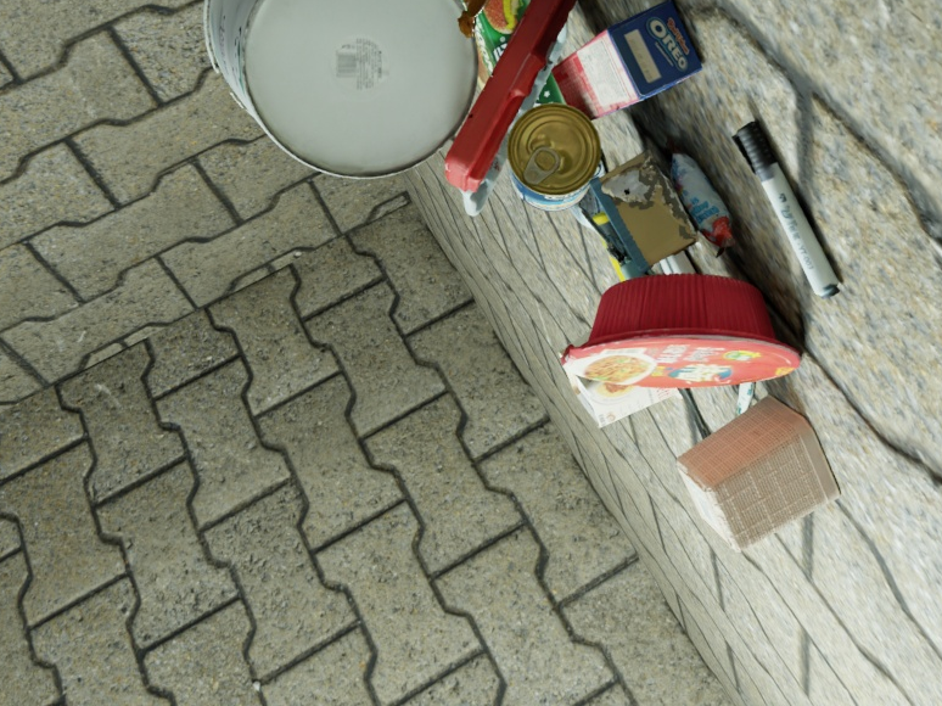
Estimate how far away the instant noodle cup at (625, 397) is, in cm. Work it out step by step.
Edges: (596, 424), (674, 390)
Physical size: about 9.9 cm
Size in pixels = sqrt((674 - 596)^2 + (424 - 390)^2) = 85 px
Focal length: about 1120 px
Distance = focal length * physical size / size in pixels = 1120 * 9.9 / 85 = 130.4 cm
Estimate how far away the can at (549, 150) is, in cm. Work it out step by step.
Edges: (554, 103), (554, 211)
Physical size: about 9.1 cm
Size in pixels = 211 - 103 = 108 px
Distance = focal length * physical size / size in pixels = 1120 * 9.1 / 108 = 94.4 cm
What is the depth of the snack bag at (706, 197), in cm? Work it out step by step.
Edges: (673, 152), (729, 247)
Physical size: about 8.9 cm
Size in pixels = sqrt((729 - 673)^2 + (247 - 152)^2) = 110 px
Distance = focal length * physical size / size in pixels = 1120 * 8.9 / 110 = 90.6 cm
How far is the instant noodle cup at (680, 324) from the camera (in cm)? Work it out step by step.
Edges: (562, 355), (800, 355)
Physical size: about 19.5 cm
Size in pixels = 800 - 562 = 238 px
Distance = focal length * physical size / size in pixels = 1120 * 19.5 / 238 = 91.8 cm
